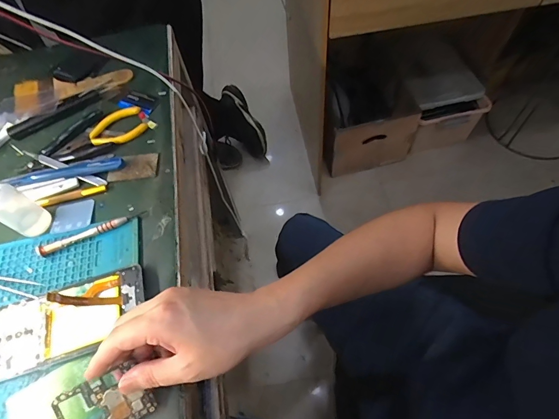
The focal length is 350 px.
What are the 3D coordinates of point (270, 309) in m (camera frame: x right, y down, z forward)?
(-0.007, 0.082, 0.286)

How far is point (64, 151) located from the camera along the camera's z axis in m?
0.446

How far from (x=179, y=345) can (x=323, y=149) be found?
0.996 metres

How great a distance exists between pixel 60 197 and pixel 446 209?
0.439 m

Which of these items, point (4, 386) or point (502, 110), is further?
point (502, 110)

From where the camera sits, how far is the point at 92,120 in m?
0.475

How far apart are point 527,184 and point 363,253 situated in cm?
125.4

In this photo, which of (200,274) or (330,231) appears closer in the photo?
(200,274)

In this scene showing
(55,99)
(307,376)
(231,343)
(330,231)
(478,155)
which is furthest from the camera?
(478,155)

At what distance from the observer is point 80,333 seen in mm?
324

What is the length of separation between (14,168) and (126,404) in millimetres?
341

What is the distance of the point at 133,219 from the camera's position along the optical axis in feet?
1.278

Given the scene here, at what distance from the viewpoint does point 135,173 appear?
0.424m

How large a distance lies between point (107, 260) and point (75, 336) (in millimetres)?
80

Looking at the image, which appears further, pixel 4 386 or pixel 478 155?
pixel 478 155

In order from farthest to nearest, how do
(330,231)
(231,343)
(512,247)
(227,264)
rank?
(227,264) → (330,231) → (512,247) → (231,343)

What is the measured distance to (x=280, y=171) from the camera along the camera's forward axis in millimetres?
1397

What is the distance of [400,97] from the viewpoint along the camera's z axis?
1.329 meters

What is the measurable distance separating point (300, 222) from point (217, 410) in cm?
37.1

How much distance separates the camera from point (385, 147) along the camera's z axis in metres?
1.250

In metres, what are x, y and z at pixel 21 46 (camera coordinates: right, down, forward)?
(-0.417, -0.264, 0.563)

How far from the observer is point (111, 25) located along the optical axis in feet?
2.474

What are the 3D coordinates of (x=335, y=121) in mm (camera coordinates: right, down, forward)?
(174, -275, 1076)
